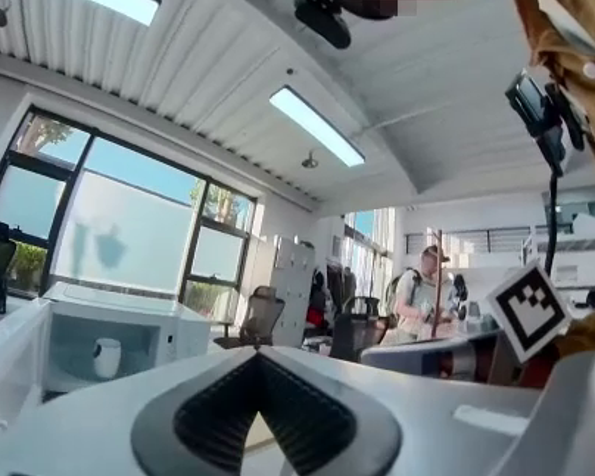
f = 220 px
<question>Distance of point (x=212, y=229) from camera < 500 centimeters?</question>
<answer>yes</answer>
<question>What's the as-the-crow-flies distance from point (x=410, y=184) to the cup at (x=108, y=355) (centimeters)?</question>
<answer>329.2 centimeters</answer>
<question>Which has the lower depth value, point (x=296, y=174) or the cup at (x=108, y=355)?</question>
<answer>the cup at (x=108, y=355)</answer>
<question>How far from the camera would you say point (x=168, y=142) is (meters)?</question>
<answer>2.342 meters</answer>
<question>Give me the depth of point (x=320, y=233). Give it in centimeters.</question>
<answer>445.8 centimeters</answer>
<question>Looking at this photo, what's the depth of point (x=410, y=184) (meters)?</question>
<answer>2.849 meters</answer>
